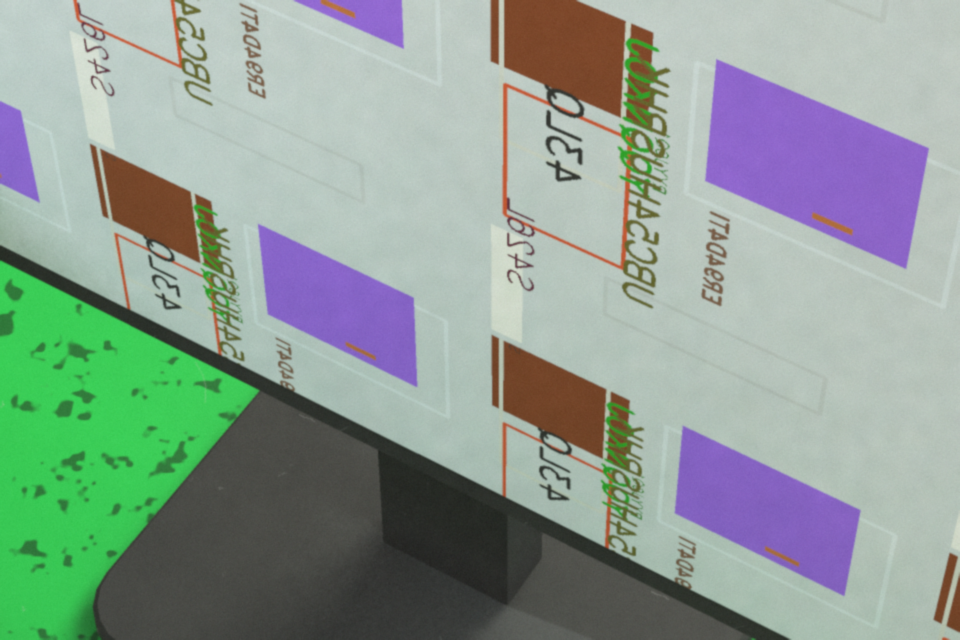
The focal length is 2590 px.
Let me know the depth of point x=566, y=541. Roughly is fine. 0.89 m.
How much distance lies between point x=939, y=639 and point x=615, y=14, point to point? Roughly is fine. 0.24 m.
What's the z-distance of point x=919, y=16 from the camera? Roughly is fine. 0.63 m.
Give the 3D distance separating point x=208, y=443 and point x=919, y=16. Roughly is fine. 0.47 m.
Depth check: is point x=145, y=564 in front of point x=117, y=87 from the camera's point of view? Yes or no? No.
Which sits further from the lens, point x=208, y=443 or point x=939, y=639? Point x=208, y=443.
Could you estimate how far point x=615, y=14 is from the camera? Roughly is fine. 0.69 m.
